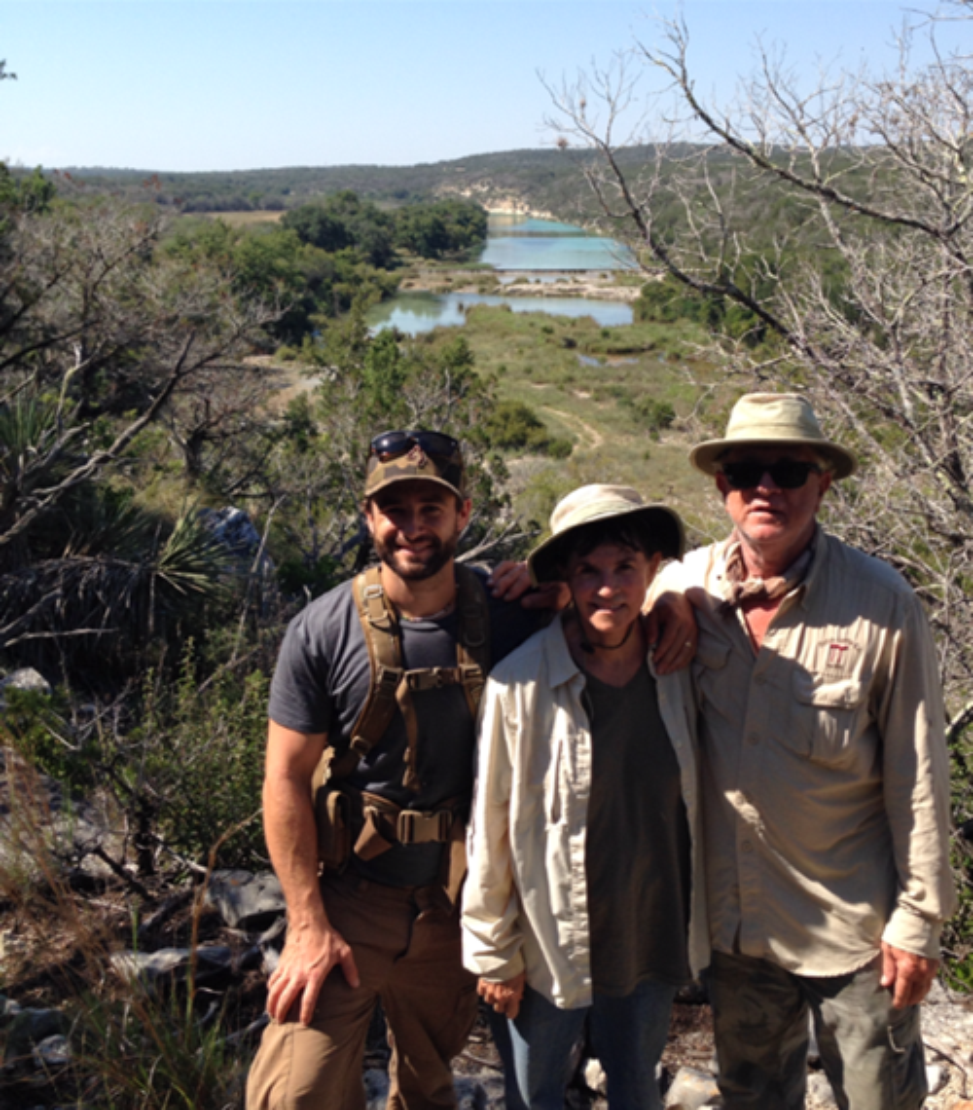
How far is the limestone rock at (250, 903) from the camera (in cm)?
349.0
